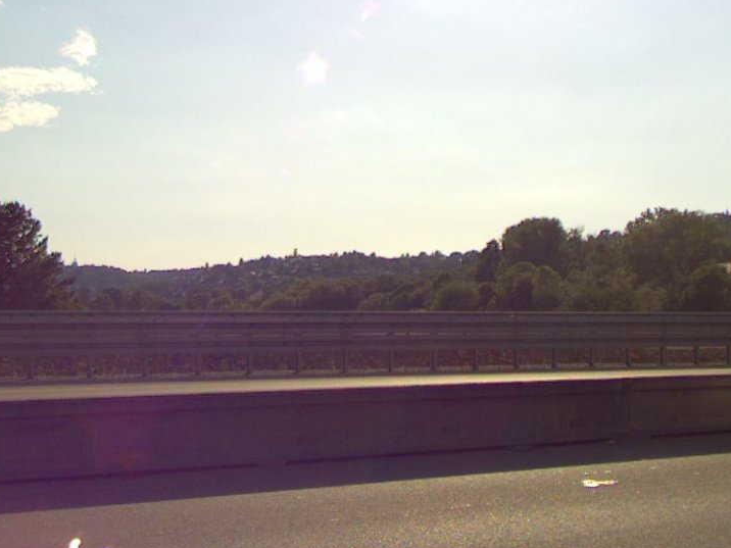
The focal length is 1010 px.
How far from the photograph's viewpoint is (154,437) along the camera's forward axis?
7.81 metres

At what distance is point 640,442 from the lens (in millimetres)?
9733

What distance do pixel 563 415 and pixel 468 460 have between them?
70.9 inches

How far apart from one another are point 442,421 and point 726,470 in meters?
2.34

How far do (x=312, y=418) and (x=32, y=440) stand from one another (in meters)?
2.43

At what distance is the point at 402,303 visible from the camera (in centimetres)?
1999

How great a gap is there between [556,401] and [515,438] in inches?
27.4

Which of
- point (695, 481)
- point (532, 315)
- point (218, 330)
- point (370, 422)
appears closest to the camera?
point (695, 481)

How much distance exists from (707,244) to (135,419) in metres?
5.93

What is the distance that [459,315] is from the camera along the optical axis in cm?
2063

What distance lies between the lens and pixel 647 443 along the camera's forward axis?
9.86 metres

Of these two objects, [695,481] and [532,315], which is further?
[532,315]

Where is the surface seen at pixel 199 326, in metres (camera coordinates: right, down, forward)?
(-2.97, 0.90, 17.68)

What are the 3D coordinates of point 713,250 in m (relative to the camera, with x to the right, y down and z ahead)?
(3.33, -0.22, 10.39)

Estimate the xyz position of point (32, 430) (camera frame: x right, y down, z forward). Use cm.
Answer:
(-251, 113, 729)

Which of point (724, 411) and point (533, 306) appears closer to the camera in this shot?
point (724, 411)

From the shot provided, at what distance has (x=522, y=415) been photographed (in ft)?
32.3

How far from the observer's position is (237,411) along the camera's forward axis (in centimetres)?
826

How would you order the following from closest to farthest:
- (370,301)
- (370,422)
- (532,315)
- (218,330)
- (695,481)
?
(695,481) < (370,422) < (218,330) < (370,301) < (532,315)

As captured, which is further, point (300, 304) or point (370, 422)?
point (300, 304)

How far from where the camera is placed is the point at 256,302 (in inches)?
723

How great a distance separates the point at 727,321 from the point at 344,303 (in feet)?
33.0

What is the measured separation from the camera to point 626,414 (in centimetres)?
1055
